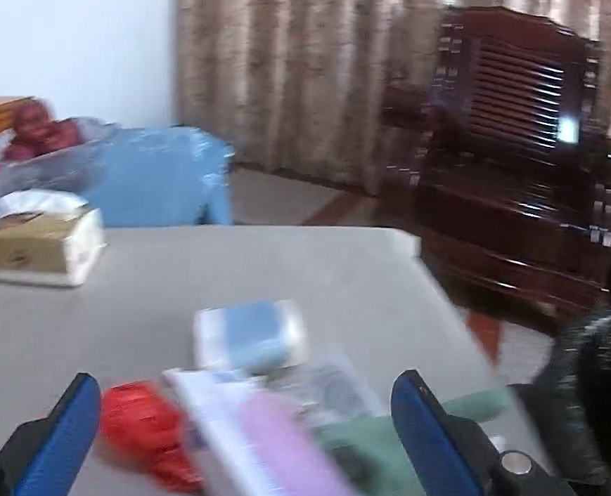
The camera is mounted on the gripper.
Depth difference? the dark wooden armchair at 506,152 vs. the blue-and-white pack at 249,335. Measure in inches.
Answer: 49.9
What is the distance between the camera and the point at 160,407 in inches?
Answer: 8.7
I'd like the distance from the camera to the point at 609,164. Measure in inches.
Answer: 37.3
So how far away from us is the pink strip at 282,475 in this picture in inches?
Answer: 7.7
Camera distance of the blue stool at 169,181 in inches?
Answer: 26.4
